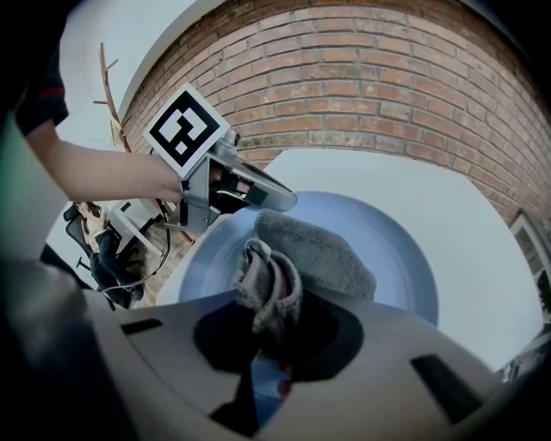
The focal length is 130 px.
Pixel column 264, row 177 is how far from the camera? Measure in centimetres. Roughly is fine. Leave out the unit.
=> 16
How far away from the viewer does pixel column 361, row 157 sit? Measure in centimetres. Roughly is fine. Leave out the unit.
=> 38
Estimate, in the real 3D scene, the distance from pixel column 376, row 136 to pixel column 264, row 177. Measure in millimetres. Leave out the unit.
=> 470
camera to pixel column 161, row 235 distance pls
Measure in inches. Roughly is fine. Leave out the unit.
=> 62
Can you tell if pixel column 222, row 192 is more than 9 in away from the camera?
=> no
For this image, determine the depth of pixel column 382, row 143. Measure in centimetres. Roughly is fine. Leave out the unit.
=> 36
